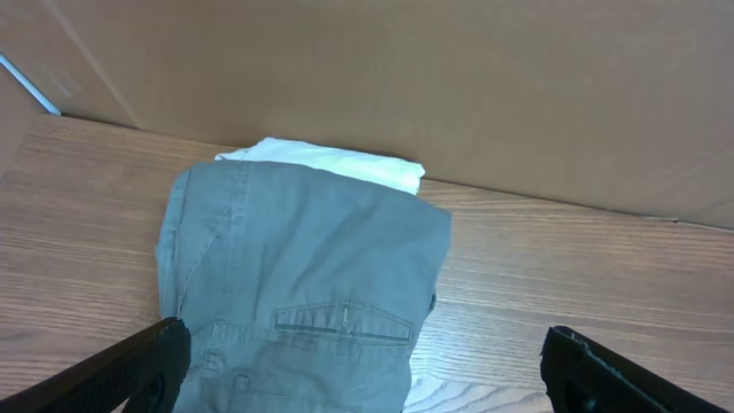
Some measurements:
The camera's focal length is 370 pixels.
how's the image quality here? Fairly clear, with soft, even lighting
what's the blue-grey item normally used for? Wearing as clothing
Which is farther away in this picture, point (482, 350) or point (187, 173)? point (482, 350)
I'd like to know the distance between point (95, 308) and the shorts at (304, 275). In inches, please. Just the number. 9.5
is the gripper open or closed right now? The gripper is open, with its two black fingers spread apart.
